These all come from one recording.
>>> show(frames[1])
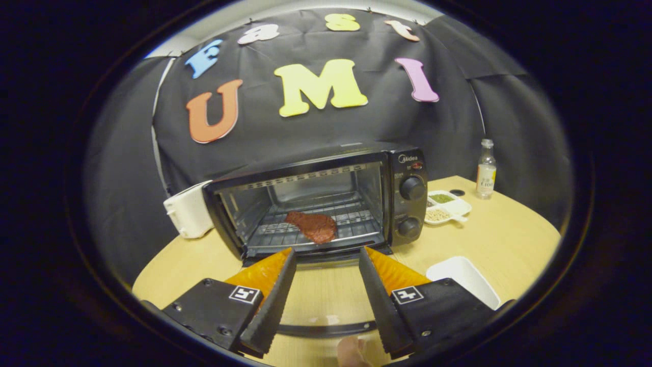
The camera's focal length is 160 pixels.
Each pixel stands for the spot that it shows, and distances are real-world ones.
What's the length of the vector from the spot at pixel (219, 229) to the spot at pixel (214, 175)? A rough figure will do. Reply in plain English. Somewhere around 53cm.
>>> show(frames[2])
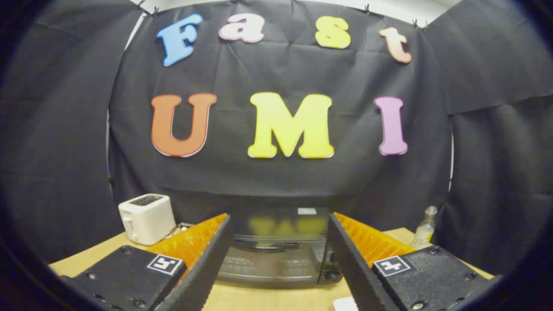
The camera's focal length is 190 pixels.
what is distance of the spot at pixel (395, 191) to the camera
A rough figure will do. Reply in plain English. The camera is 76cm from the spot at pixel (395, 191).
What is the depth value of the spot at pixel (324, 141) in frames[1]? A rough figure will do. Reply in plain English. Its depth is about 61cm.
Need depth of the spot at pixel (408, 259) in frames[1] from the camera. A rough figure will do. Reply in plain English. About 23cm.
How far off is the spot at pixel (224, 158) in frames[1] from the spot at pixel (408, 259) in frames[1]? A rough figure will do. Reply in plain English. Somewhere around 74cm.
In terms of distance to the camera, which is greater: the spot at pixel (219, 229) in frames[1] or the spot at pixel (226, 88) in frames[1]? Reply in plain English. It would be the spot at pixel (226, 88) in frames[1].
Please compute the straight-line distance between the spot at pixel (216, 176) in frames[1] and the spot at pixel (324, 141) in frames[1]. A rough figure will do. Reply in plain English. It's about 51cm.
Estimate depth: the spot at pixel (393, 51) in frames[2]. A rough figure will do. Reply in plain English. About 75cm.
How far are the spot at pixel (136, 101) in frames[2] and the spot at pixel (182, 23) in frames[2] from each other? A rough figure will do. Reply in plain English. About 59cm apart.
